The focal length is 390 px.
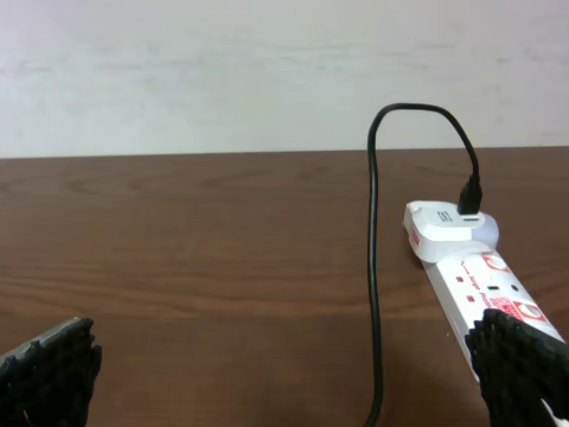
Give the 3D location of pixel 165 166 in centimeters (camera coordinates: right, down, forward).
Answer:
(-18.3, -7.2, 58.6)

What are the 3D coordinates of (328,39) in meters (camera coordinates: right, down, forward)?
(0.062, -0.242, 0.536)

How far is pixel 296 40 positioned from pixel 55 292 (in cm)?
43.4

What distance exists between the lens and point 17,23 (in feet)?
1.75

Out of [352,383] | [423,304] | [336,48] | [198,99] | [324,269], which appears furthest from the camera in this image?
[198,99]

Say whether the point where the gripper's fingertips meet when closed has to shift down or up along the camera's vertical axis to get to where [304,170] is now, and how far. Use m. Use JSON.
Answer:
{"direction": "up", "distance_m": 0.096}

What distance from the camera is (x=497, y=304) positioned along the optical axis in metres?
0.29

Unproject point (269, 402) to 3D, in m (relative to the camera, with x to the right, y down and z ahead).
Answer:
(-0.010, 0.127, 0.258)

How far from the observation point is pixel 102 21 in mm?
531

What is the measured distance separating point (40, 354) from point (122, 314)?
0.28 m

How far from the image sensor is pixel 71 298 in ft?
1.15

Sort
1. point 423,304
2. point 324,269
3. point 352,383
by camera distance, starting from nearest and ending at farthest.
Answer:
point 352,383
point 423,304
point 324,269

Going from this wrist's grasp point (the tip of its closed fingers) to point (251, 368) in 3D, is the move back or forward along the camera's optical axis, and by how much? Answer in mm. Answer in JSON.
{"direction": "forward", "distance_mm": 186}

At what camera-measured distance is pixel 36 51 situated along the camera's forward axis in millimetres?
553

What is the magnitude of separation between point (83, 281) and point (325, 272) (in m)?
0.23

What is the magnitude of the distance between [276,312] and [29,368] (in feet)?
0.86

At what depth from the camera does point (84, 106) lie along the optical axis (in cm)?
59.5

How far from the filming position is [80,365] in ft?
0.28

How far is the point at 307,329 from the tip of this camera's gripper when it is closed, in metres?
0.22

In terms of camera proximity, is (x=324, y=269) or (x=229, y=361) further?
(x=324, y=269)

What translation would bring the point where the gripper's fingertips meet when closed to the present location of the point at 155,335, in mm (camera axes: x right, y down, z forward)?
(-102, 65, 216)

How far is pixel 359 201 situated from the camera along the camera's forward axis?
0.47 meters

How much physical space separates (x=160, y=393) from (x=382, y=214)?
0.977 feet

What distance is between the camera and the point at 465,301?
11.65 inches

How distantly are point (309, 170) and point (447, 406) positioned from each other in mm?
360

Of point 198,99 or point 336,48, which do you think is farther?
point 198,99

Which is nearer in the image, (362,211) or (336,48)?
(362,211)
